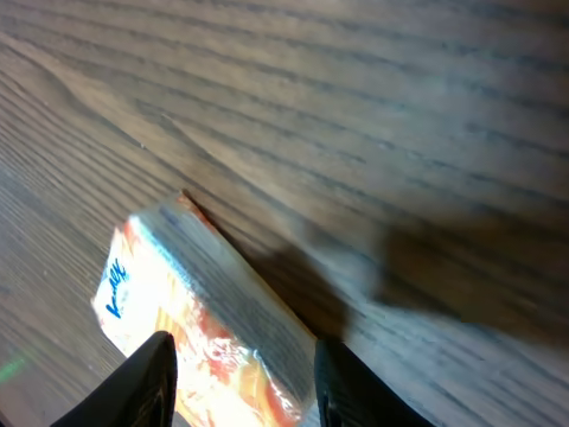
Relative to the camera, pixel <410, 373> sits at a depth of 10.8 cm.
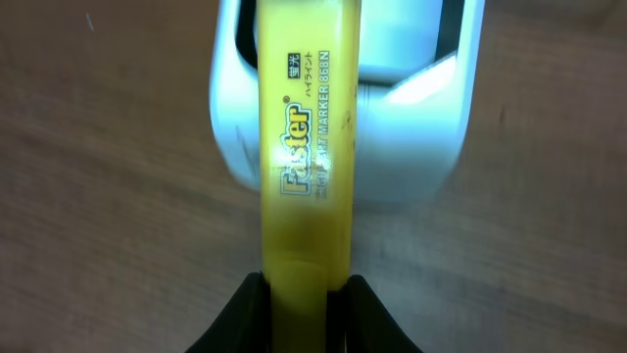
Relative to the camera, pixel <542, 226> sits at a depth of 14.9 cm.
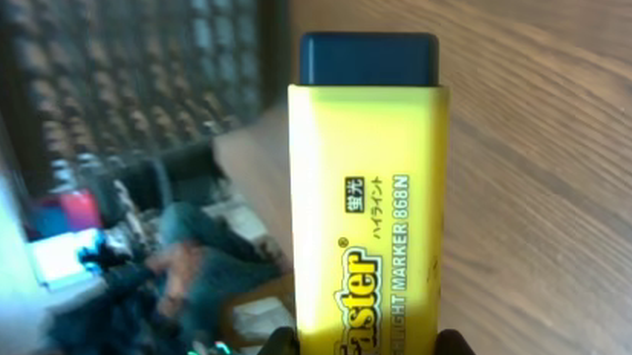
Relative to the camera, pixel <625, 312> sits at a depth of 24.7 cm.
